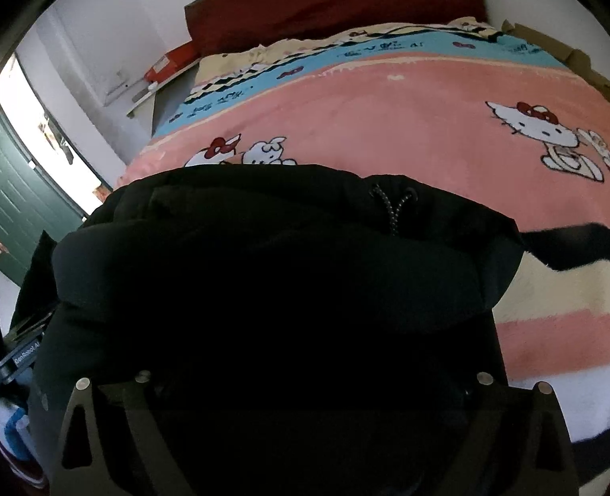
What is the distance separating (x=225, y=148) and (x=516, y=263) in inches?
16.56

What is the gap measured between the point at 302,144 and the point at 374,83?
0.218 metres

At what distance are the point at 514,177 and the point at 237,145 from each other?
39.0cm

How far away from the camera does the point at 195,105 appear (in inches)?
30.17

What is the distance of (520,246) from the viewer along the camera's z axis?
0.113m

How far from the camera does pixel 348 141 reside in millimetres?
276

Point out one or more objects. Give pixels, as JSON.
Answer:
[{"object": "black garment", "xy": [271, 265]}, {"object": "speckled drawstring", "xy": [391, 211]}, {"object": "green door", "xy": [16, 193]}]

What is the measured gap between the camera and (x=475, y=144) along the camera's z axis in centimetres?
20.8

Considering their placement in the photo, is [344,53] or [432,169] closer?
[432,169]

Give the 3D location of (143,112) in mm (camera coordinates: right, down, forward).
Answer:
(-819, -688, 896)

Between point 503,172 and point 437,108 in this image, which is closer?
point 503,172

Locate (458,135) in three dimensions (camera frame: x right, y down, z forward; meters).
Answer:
(0.177, -0.134, 0.224)

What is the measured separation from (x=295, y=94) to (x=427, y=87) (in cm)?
26.1

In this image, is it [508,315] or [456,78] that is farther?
[456,78]

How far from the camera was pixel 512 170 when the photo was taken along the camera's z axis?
173mm

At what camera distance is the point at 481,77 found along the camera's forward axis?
11.87 inches

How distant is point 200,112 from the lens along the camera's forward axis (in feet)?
2.232

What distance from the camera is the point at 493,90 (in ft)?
0.876
